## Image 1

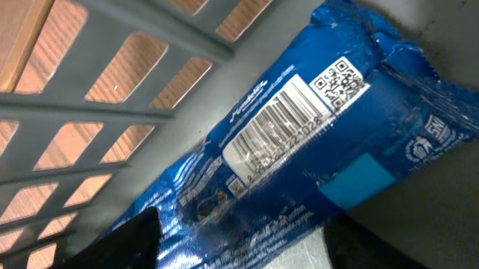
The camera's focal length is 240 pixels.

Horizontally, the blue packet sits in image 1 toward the right.
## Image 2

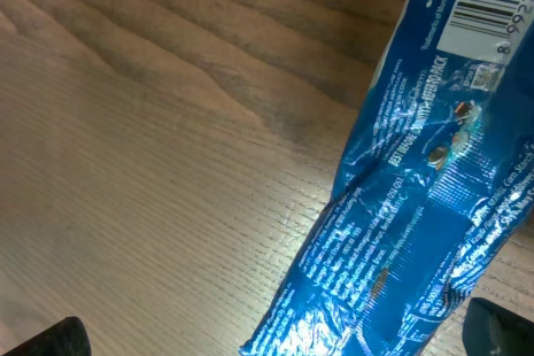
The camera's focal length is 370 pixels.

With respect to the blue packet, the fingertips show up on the left side of the frame.
